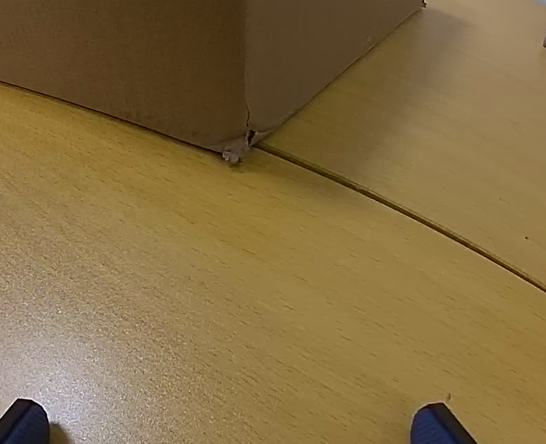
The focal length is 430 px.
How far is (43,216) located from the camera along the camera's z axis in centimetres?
15.1

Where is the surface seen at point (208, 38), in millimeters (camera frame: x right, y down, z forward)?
(-21, -64, 140)

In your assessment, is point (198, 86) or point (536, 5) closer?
point (198, 86)

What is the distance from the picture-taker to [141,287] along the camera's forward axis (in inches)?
5.22

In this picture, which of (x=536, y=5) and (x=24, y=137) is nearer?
(x=24, y=137)

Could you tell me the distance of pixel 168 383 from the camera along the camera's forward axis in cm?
11.1

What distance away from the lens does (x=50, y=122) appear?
0.196 meters

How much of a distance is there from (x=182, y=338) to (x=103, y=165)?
90mm

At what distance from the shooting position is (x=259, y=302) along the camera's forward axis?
13.3 cm

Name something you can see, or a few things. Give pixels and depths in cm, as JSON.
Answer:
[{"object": "shallow cardboard box", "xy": [155, 46], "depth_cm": 15.1}, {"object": "yellow wooden table", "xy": [155, 284], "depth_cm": 13.4}]

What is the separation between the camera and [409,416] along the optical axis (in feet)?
0.362

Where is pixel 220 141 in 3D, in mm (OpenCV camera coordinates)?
(-21, -33, 173)

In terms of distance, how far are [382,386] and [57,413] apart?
9.4cm

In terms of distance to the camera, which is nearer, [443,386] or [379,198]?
[443,386]

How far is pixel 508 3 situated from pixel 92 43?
24.27 inches

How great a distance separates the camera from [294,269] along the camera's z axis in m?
0.143

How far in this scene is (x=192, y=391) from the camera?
11.1 cm

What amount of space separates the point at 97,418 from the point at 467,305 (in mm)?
124
